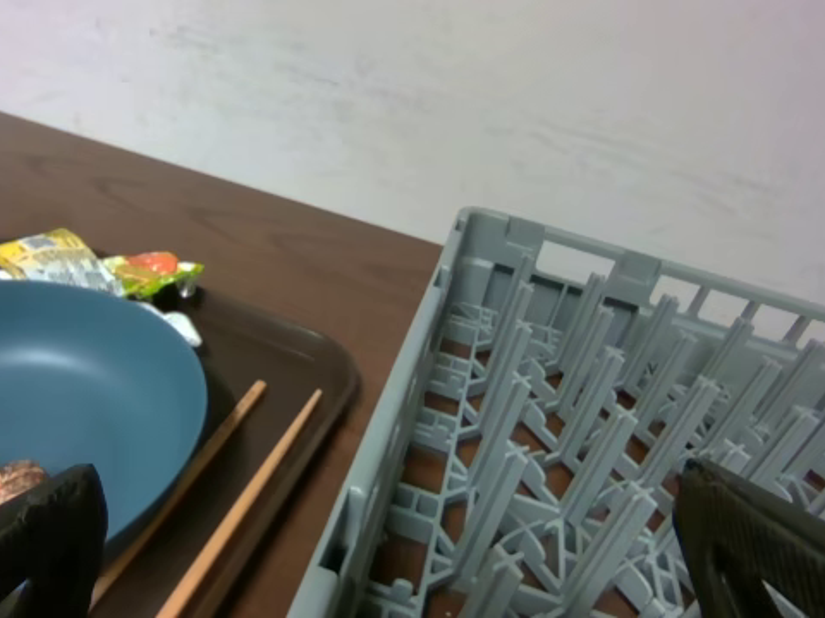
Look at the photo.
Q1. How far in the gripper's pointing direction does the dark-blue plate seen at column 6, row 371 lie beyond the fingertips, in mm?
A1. 196 millimeters.

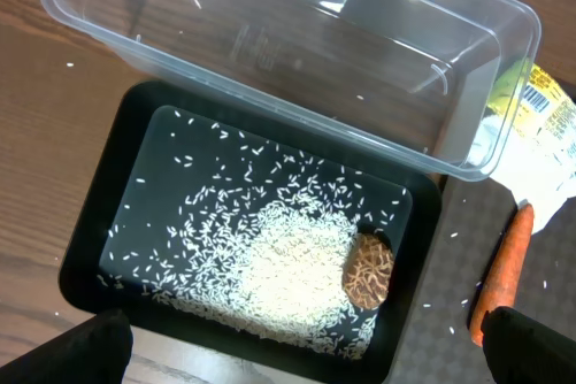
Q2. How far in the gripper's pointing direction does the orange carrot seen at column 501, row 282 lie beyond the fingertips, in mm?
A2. 194 millimeters.

